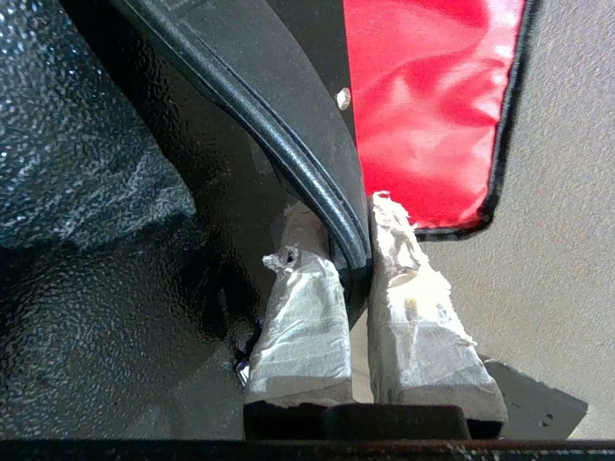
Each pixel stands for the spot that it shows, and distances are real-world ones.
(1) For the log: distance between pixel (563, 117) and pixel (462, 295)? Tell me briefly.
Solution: Estimated: 17.1 centimetres.
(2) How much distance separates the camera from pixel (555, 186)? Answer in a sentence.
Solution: I'd estimate 25.6 centimetres.
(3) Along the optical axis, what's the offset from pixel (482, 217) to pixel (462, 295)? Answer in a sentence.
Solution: Depth difference is 5.5 centimetres.
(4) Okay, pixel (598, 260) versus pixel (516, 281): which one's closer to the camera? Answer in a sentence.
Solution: Pretty sure it's pixel (598, 260).
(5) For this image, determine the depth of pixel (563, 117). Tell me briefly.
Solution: Somewhere near 23.0 centimetres.
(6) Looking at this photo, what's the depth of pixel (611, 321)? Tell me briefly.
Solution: About 28.9 centimetres from the camera.
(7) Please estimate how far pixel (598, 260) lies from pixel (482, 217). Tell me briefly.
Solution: 7.8 centimetres or so.
